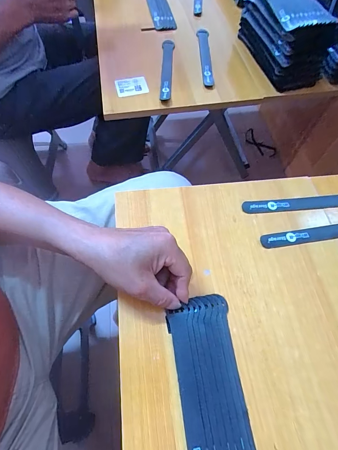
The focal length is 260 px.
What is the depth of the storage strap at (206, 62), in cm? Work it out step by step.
Opposite edges: (202, 29), (209, 89)
Actual size ≈ 12.9 cm
Size in the image = √((209 − 202)² + (89 − 29)²) = 60 px
Depth = focal length × actual size / size in the image = 260 × 12.9 / 60 = 55.9 cm
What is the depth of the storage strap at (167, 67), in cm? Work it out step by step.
Opposite edges: (168, 40), (165, 102)
Actual size ≈ 12.8 cm
Size in the image = √((168 − 165)² + (102 − 40)²) = 62 px
Depth = focal length × actual size / size in the image = 260 × 12.8 / 62 = 53.7 cm
